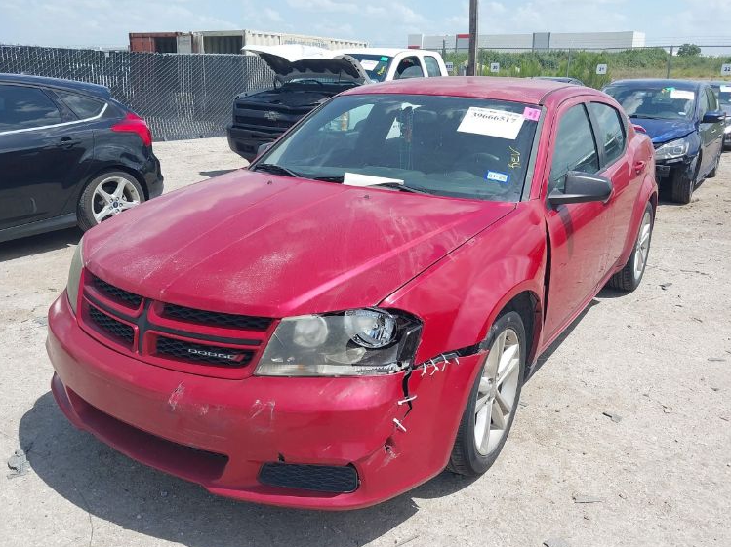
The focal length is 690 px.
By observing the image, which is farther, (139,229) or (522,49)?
(522,49)

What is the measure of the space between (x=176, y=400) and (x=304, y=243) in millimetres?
826

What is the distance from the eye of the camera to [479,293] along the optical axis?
2.75 m

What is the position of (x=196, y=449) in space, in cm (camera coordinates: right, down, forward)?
(-63, 66, 258)

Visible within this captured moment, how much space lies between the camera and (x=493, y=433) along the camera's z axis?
10.3 feet

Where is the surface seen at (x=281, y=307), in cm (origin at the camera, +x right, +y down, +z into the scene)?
(-30, 12, 244)

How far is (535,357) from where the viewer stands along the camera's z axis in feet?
11.6

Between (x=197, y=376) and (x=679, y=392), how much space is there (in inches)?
114

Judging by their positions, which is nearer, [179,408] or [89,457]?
[179,408]

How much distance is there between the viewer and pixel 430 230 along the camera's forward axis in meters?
2.95

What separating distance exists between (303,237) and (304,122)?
68.3 inches

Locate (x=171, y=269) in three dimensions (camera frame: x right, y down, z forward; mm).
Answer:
(-763, -15, 2696)

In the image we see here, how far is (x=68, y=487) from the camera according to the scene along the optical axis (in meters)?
2.95

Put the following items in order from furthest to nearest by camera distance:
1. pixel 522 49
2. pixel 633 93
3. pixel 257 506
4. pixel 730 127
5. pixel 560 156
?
pixel 522 49 > pixel 730 127 > pixel 633 93 > pixel 560 156 > pixel 257 506

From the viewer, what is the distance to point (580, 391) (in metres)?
4.00

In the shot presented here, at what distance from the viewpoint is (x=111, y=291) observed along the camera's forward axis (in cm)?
281

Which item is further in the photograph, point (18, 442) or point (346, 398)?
point (18, 442)

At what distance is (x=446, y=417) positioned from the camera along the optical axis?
8.49 feet

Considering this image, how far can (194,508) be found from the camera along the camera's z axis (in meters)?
2.84

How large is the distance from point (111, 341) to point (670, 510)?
2.41m

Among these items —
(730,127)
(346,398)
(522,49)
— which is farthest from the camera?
(522,49)

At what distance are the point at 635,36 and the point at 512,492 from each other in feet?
242

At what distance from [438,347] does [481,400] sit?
53 cm
